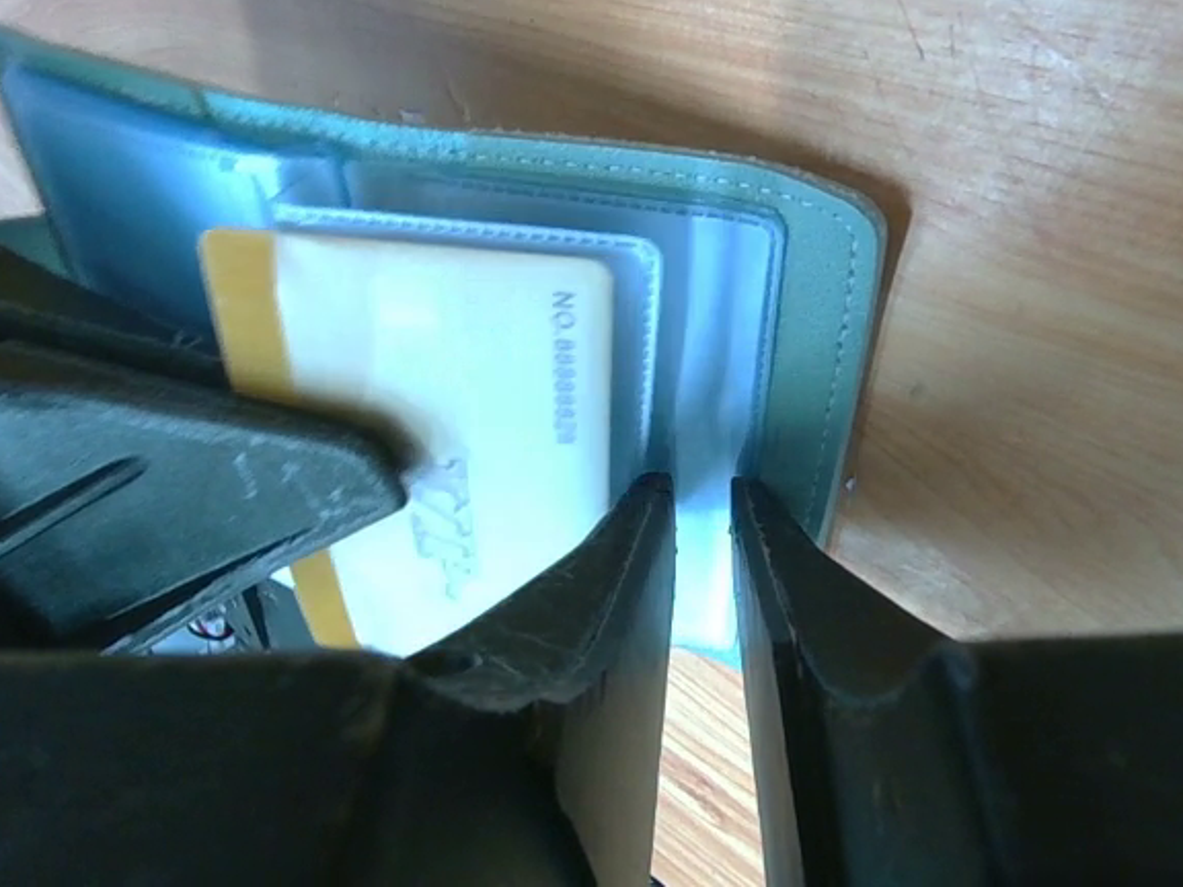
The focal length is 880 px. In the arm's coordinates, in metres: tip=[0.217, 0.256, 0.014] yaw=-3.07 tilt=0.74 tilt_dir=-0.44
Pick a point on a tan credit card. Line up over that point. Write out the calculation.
Tan credit card: at (432, 341)
Spot straight below the gripper: (712, 492)
Gap right in the image ≈ -0.023 m
Gap up in the image ≈ 0.036 m
Image right, in the arm's axes = (cos(yaw), sin(yaw)) = (cos(-3.07), sin(-3.07)) = (-0.997, -0.072)
Image up, in the arm's axes = (-sin(yaw), cos(yaw)) = (0.072, -0.997)
Move = gap right × image right + gap up × image up = -0.023 × (-0.997, -0.072) + 0.036 × (0.072, -0.997) = (0.026, -0.034) m
Goal = tip + move = (0.217, 0.256) + (0.026, -0.034) = (0.243, 0.222) m
Distance to move = √(0.026² + (-0.034)²) = 0.043 m
Lined up before moving (within 0.02 m)? 0.043 ≥ 0.02, so no
